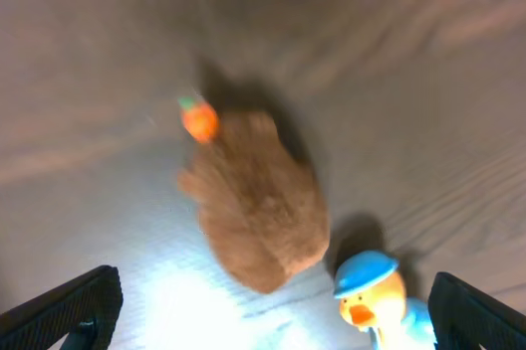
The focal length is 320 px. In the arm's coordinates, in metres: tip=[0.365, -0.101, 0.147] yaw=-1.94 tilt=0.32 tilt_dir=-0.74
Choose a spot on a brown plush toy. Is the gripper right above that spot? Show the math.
Brown plush toy: at (254, 189)
Spot straight below the gripper: (252, 224)
Gap right in the picture ≈ 0.001 m
Gap up in the picture ≈ 0.017 m
Picture right, in the arm's axes = (cos(yaw), sin(yaw)) = (cos(-1.94), sin(-1.94)) = (-0.361, -0.933)
Picture up, in the arm's axes = (-sin(yaw), cos(yaw)) = (0.933, -0.361)
Move = gap right × picture right + gap up × picture up = 0.001 × (-0.361, -0.933) + 0.017 × (0.933, -0.361) = (0.016, -0.007) m
Goal = tip + move = (0.365, -0.101) + (0.016, -0.007) = (0.381, -0.108) m
Length of the move = √(0.016² + (-0.007)²) = 0.017 m
Lined up (within 0.02 m)? 0.017 < 0.02, so yes
